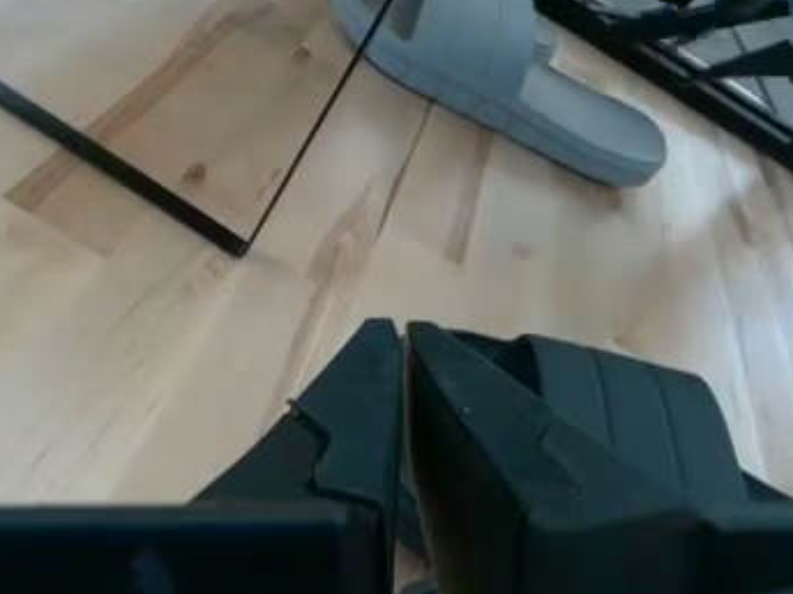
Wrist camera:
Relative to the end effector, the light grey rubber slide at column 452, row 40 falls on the right.
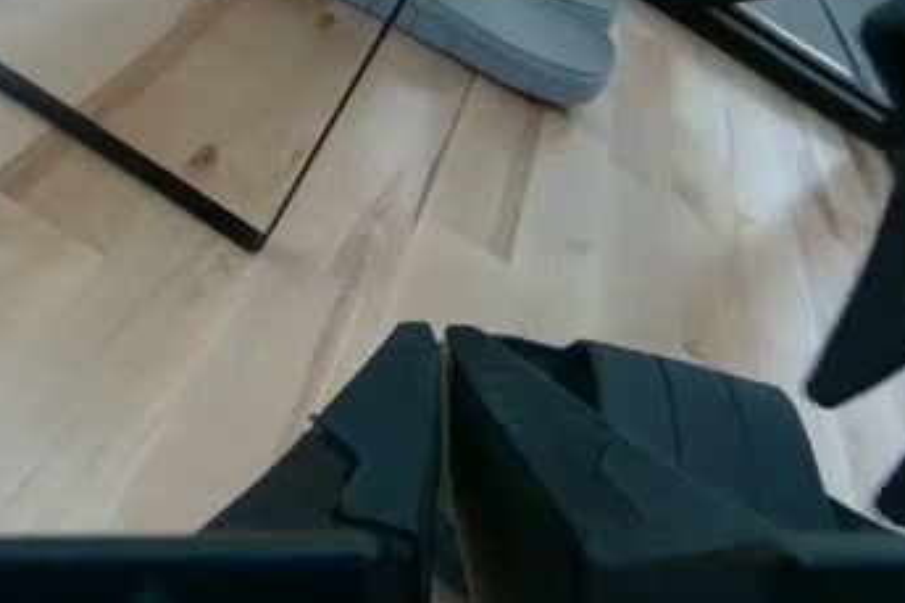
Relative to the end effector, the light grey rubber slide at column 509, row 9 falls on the right.
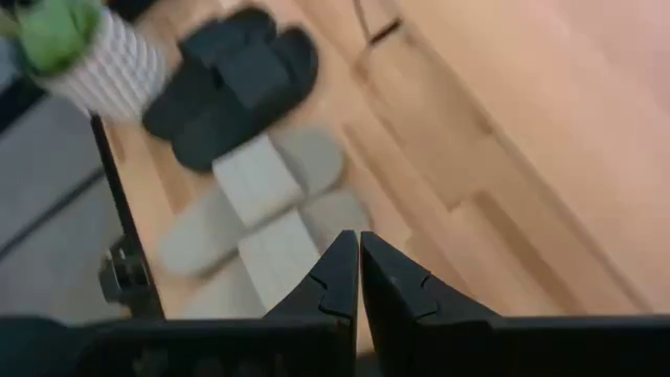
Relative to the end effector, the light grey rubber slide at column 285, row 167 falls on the left.
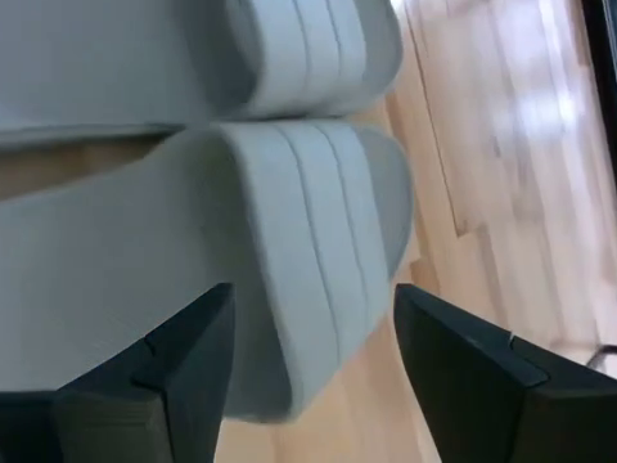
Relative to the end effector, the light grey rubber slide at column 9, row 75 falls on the left.
